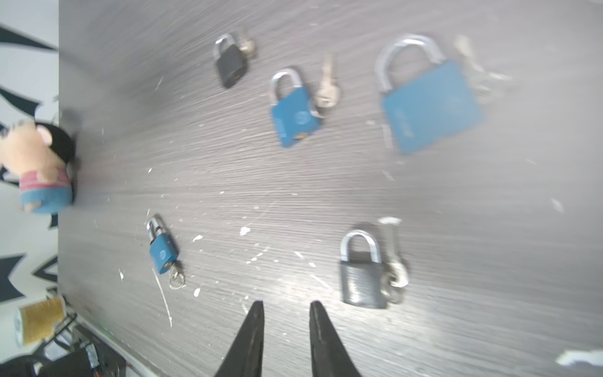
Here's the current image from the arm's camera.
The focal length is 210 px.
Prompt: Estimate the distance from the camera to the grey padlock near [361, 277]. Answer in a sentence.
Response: It's about 14.9 cm away.

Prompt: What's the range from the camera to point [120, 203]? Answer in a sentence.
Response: Its depth is about 35.3 cm.

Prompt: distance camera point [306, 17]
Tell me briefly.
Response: About 18.5 cm.

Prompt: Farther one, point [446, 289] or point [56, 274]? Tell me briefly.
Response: point [56, 274]

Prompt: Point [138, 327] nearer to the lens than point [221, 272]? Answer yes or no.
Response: no

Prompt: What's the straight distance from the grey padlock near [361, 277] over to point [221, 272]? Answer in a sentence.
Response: The distance is about 15.3 cm.

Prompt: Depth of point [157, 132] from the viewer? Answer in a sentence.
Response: I'd estimate 29.8 cm.

